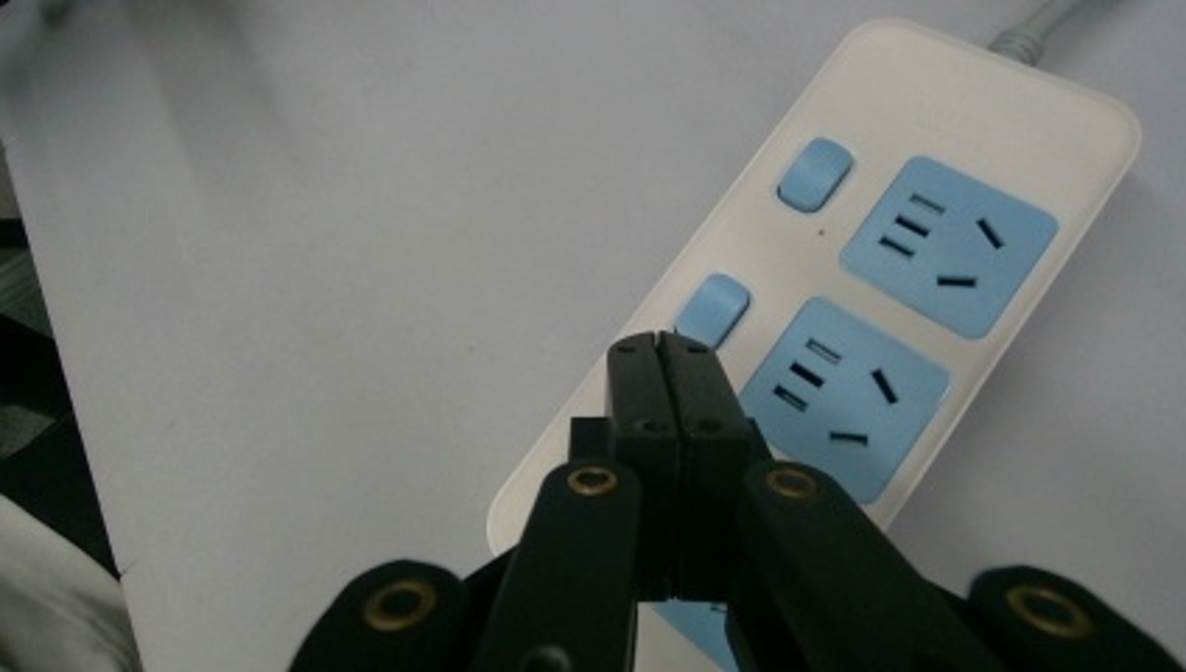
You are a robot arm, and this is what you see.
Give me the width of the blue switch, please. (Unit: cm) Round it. 1 cm wide.
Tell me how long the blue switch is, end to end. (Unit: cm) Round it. Approximately 2 cm.
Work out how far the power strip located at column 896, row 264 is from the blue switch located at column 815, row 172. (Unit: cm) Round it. Around 3 cm, point to point.
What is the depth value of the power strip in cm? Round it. It's roughly 13 cm from the lens.
